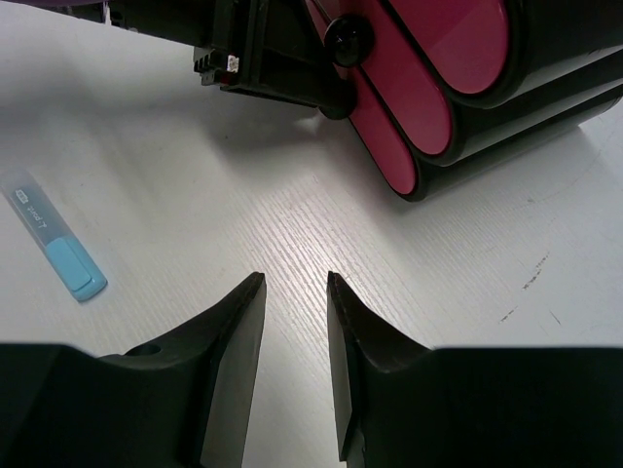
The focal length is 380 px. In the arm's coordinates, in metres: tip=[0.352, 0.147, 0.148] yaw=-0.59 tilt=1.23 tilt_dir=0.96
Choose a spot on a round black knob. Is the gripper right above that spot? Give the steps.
Round black knob: pixel (348, 38)
Spot straight below the gripper: (290, 324)
Error right in the image ≈ 0.027 m
Error up in the image ≈ 0.153 m
Image right, in the arm's axes = (cos(yaw), sin(yaw)) = (cos(-0.59), sin(-0.59)) = (0.831, -0.556)
Image up, in the arm's axes = (-sin(yaw), cos(yaw)) = (0.556, 0.831)
Move = error right · image right + error up · image up = 0.027 · (0.831, -0.556) + 0.153 · (0.556, 0.831) = (0.108, 0.112) m
New position = tip + move = (0.352, 0.147) + (0.108, 0.112) = (0.460, 0.259) m
Length of the move = √(0.108² + 0.112²) = 0.156 m
Lined up (within 0.02 m)? 0.156 ≥ 0.02, so no
